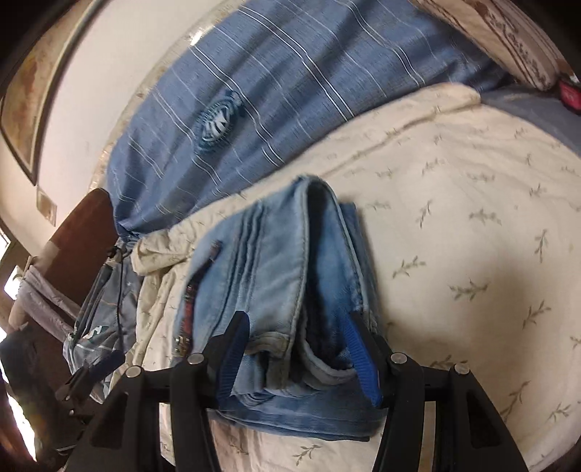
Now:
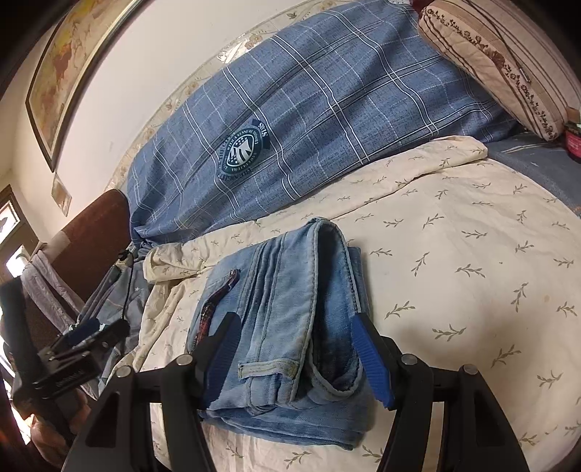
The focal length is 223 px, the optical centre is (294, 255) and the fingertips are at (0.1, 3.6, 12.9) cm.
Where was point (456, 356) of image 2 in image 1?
[480, 318]
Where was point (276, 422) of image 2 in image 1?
[277, 414]
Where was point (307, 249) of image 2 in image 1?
[295, 211]
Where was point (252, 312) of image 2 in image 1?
[236, 285]
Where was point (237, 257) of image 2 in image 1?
[219, 228]
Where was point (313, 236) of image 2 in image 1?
[302, 197]
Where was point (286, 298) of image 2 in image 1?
[273, 265]
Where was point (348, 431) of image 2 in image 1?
[362, 423]
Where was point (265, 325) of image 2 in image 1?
[249, 297]
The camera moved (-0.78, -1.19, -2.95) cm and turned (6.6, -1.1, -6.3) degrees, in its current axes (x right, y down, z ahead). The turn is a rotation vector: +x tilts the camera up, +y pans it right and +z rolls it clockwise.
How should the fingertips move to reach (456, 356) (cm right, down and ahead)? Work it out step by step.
Same point in image 1: (480, 318)
Lens distortion: too large to triangulate
Estimated depth ≈ 11.1 cm
Right of the camera ≈ 11.1 cm
Down from the camera ≈ 6.9 cm
From the fingertips = (right, down, depth) - fingertips = (11.1, 6.9, 11.1) - (0.1, 3.6, 12.9) = (11.0, 3.3, -1.8) cm
Would the fingertips close on that exact spot? no
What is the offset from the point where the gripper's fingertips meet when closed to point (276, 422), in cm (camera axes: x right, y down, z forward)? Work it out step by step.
Same point in image 1: (277, 414)
Lens distortion: too large to triangulate
Estimated depth ≈ 14.0 cm
Right of the camera ≈ -1.4 cm
Down from the camera ≈ 13.2 cm
From the fingertips = (right, down, depth) - fingertips = (-1.4, 13.2, 14.0) - (0.1, 3.6, 12.9) = (-1.5, 9.6, 1.1) cm
Would the fingertips close on that exact spot? no
